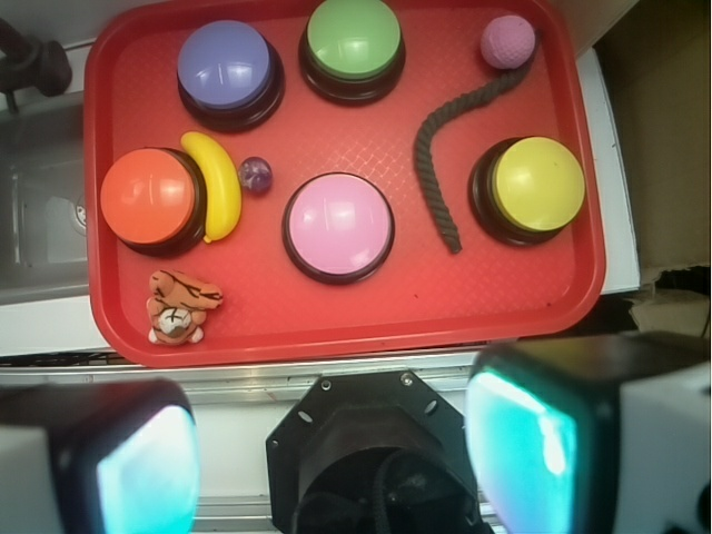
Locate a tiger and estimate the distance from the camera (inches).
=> (179, 305), 10.4 inches
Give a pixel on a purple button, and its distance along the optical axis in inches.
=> (226, 63), 10.4 inches
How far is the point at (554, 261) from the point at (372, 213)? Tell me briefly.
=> Looks like 6.2 inches.
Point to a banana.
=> (218, 184)
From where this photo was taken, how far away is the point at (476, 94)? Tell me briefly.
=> Approximately 11.2 inches.
